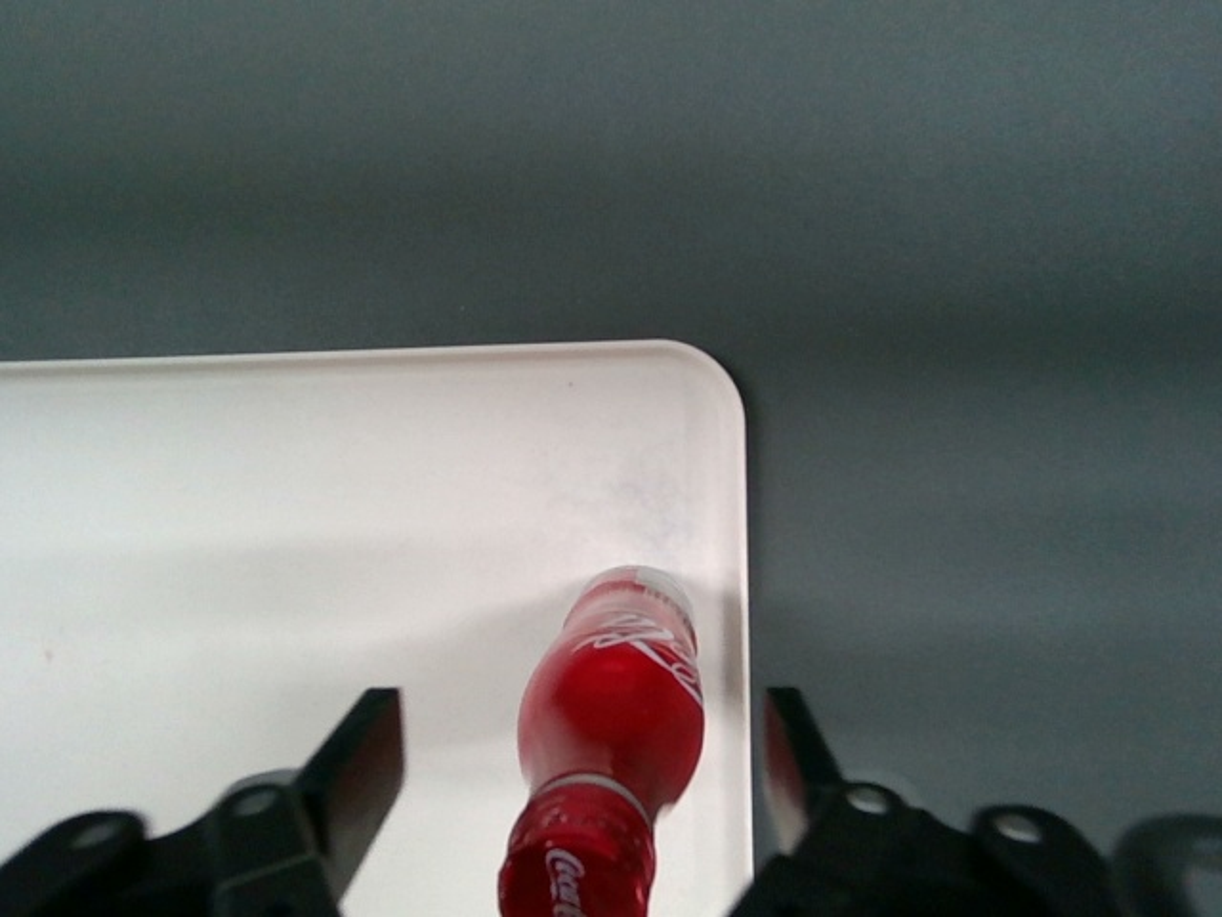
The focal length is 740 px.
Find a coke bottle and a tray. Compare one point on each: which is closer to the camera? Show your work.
Coke bottle: pixel (617, 734), depth ≈ 17.1 cm
Tray: pixel (287, 554), depth ≈ 31.8 cm
Comparison: 17.1 < 31.8
Closer: coke bottle
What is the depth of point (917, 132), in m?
0.30
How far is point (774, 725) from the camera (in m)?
0.13
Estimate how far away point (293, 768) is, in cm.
32.1
